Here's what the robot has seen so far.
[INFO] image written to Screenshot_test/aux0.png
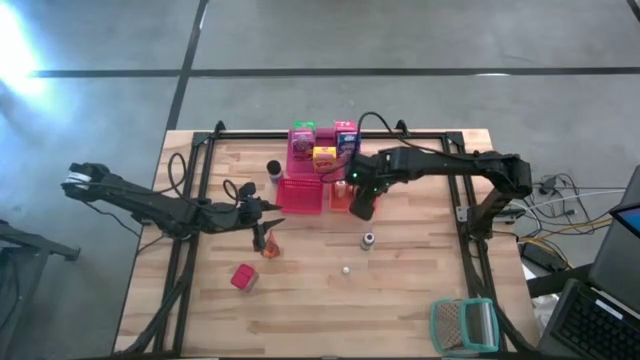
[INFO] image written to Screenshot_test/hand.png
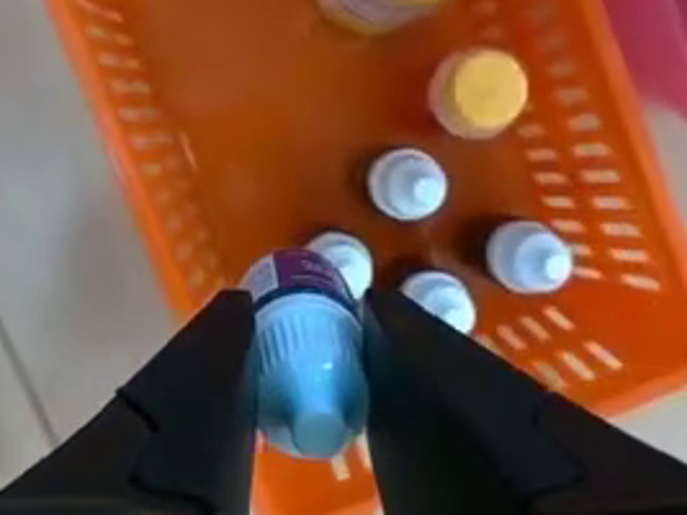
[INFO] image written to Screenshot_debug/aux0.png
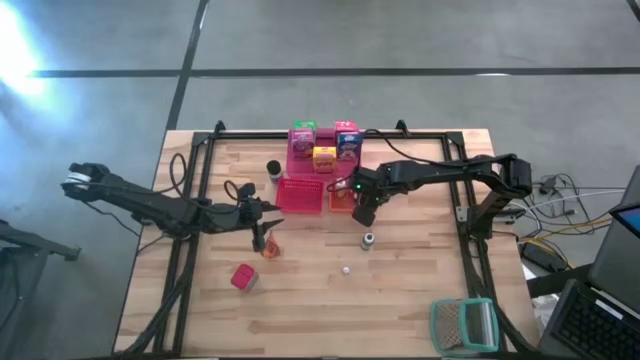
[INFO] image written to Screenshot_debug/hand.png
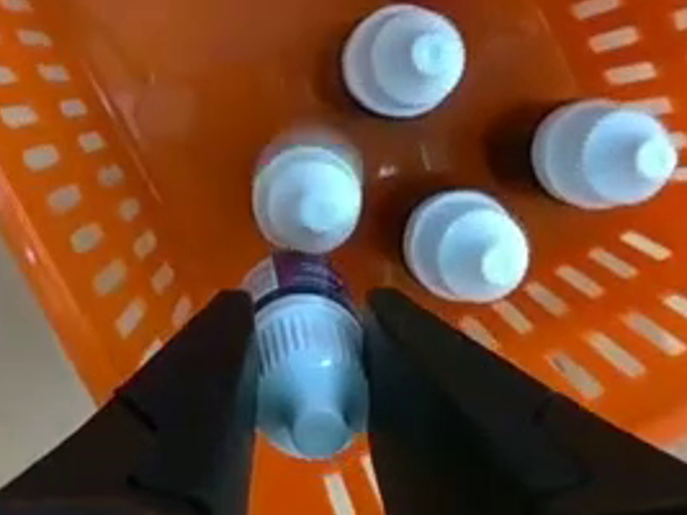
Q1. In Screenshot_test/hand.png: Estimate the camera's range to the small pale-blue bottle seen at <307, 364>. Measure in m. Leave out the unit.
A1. 0.10

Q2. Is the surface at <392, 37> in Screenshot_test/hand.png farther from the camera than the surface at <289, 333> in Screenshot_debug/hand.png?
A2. Yes

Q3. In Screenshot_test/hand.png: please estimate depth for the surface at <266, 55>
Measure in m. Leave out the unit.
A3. 0.23

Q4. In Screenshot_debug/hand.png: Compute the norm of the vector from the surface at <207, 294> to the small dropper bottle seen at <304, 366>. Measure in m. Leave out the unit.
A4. 0.07

